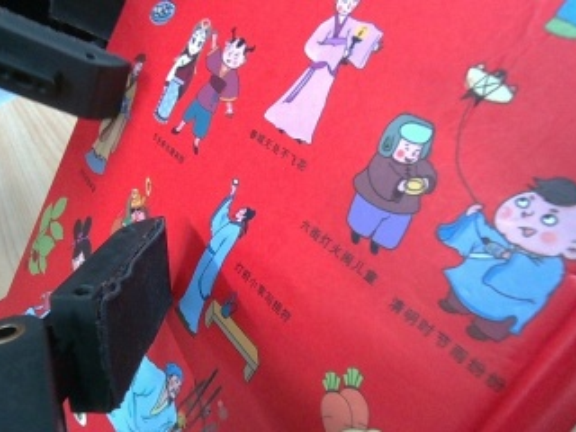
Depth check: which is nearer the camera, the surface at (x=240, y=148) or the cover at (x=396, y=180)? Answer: the cover at (x=396, y=180)
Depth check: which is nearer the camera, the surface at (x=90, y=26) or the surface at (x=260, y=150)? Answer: the surface at (x=260, y=150)
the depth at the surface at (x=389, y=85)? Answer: approximately 6.5cm
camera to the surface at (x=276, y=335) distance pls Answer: approximately 7.3cm
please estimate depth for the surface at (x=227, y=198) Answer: approximately 8.4cm
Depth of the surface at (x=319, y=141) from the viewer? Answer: approximately 7.2cm
